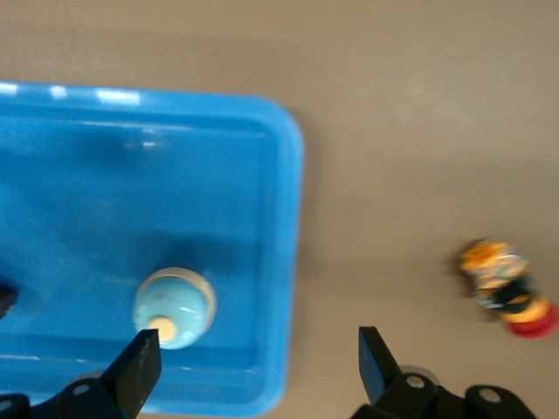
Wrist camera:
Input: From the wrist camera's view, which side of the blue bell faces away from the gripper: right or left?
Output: left
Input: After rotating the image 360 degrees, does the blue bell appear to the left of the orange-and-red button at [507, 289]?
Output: yes
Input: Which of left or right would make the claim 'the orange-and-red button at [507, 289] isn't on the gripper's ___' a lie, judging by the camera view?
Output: right
